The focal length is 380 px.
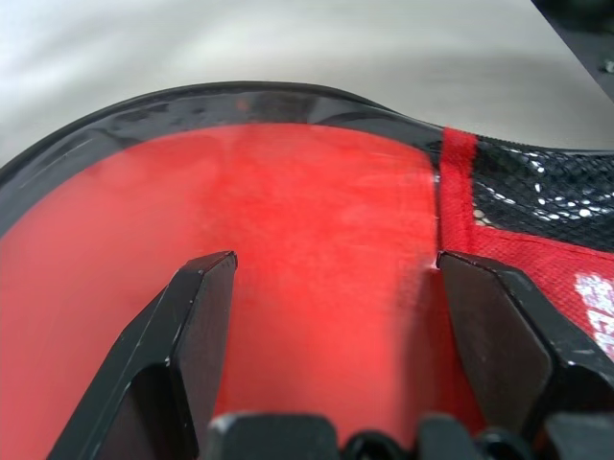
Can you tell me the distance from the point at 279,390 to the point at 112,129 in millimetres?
119

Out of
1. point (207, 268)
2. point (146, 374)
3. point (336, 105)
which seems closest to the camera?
point (146, 374)

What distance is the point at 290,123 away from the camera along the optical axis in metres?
0.145

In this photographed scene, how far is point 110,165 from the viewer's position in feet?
0.462

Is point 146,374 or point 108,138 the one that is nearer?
point 146,374

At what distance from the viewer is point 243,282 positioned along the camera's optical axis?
109mm

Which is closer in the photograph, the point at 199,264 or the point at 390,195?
the point at 199,264

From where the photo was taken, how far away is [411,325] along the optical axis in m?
0.098

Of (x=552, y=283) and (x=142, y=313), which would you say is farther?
(x=552, y=283)

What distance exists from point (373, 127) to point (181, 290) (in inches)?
3.82

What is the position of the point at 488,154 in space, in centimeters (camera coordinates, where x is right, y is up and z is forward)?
(5.8, 2.5, 11.9)

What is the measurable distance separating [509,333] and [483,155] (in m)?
0.070

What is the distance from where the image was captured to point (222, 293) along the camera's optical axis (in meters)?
0.093

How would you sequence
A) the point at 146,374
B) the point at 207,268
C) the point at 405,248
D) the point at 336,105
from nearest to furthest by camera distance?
the point at 146,374, the point at 207,268, the point at 405,248, the point at 336,105

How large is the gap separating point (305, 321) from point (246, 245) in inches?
1.26

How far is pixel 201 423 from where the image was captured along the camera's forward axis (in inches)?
2.69

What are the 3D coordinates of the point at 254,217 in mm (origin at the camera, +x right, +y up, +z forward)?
(-17, 5, 124)

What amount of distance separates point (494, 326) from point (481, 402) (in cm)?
1.8

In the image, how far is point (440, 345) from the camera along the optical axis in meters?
0.094

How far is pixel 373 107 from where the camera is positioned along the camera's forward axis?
143 mm

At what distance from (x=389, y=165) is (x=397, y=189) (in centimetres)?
1.0

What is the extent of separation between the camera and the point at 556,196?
114mm

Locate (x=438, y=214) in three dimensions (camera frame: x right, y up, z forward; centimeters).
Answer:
(4.1, 0.6, 11.8)
